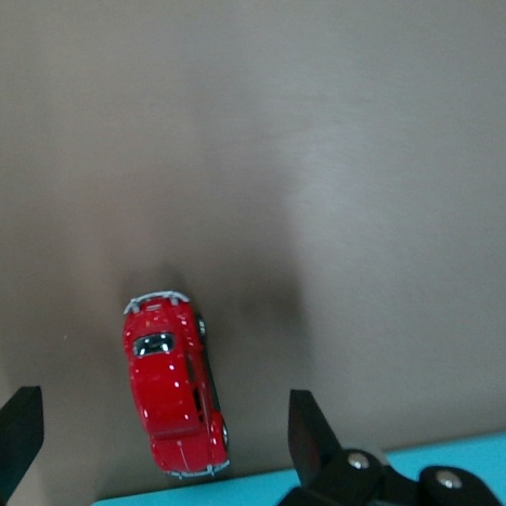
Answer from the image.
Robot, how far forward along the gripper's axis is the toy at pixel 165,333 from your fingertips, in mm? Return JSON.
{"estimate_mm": 67}
